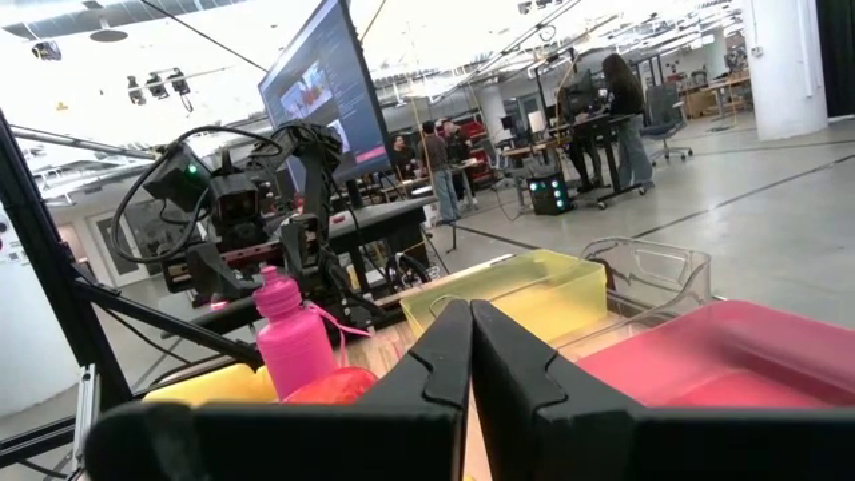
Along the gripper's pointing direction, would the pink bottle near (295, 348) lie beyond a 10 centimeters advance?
yes
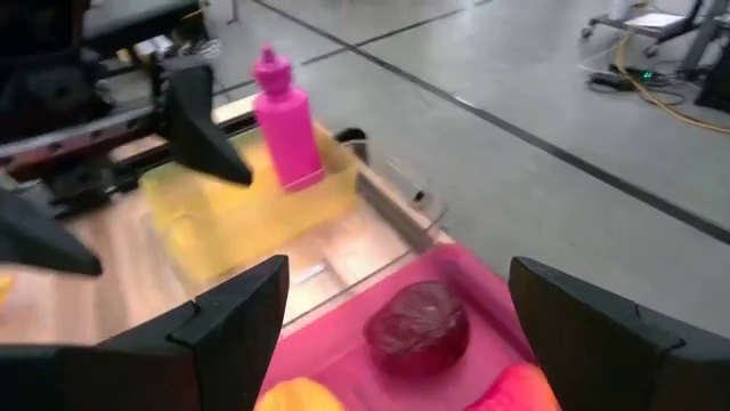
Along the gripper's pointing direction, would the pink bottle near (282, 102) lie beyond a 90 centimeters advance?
no
